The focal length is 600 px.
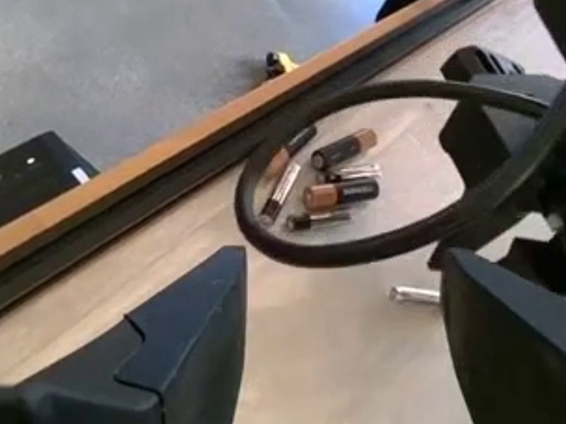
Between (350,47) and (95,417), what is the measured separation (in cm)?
41.1

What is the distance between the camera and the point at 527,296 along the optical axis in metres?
0.084

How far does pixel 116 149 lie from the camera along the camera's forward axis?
50.64 inches

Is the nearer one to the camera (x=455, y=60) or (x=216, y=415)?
(x=216, y=415)

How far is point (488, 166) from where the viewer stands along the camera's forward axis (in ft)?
0.774

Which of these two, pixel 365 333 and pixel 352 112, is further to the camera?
pixel 352 112

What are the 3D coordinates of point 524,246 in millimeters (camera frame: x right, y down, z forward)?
(107, 15, 271)

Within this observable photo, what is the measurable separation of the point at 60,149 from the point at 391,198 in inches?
18.35

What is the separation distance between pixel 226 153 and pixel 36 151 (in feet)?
1.417

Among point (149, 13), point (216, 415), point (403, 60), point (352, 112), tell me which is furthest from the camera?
point (149, 13)

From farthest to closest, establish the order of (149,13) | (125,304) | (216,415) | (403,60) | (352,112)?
(149,13) → (403,60) → (352,112) → (125,304) → (216,415)

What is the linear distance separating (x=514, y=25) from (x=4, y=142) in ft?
3.331

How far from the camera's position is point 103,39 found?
4.609ft

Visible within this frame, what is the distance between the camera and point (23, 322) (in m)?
0.277

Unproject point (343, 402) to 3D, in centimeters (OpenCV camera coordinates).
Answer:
(3.1, 9.9, 32.1)

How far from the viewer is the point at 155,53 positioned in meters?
1.445

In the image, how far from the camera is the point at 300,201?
366 mm

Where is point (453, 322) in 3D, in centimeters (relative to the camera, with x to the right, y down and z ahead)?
(2.6, 1.7, 9.5)

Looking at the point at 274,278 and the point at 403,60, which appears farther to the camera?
the point at 403,60

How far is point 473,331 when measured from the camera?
0.284ft

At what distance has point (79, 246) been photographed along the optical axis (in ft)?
0.970

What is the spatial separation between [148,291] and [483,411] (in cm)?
24.2

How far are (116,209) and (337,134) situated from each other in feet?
0.528
